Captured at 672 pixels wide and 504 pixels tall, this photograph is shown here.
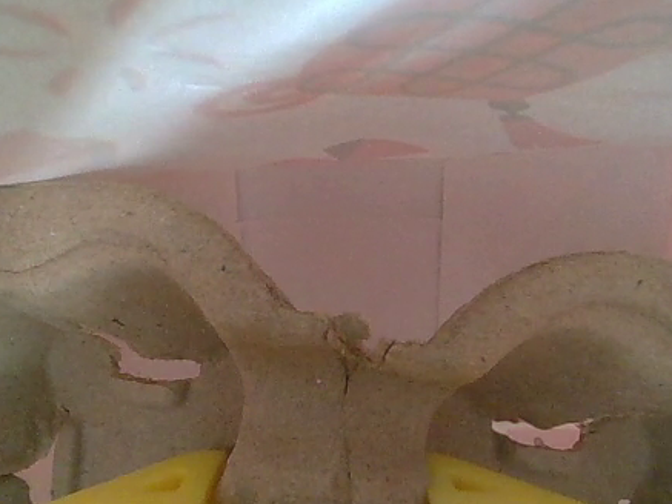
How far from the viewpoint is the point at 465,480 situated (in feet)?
0.265

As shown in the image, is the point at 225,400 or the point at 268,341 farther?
the point at 225,400

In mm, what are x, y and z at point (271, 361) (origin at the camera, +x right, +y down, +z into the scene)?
(-9, 14, 79)

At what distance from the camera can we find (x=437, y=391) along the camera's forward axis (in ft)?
0.264

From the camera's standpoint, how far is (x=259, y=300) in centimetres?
7.8

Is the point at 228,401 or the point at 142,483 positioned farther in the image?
the point at 228,401

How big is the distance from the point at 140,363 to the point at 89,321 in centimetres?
1.7

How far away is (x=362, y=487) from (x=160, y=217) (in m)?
0.044

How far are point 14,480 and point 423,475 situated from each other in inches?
3.41

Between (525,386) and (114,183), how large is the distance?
0.238 feet

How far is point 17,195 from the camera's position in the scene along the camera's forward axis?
86 mm

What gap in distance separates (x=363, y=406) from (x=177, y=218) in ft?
0.116

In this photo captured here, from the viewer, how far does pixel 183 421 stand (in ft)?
0.364

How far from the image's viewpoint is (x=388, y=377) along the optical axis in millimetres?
79

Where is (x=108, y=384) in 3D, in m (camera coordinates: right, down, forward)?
(-0.045, 0.026, 0.116)

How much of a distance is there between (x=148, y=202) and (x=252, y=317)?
23 mm

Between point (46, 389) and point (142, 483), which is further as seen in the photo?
point (46, 389)

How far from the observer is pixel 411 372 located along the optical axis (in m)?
0.079

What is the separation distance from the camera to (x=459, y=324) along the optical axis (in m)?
0.079

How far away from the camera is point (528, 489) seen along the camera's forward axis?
77 mm

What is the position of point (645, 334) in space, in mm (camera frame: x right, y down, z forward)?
(43, 11, 86)
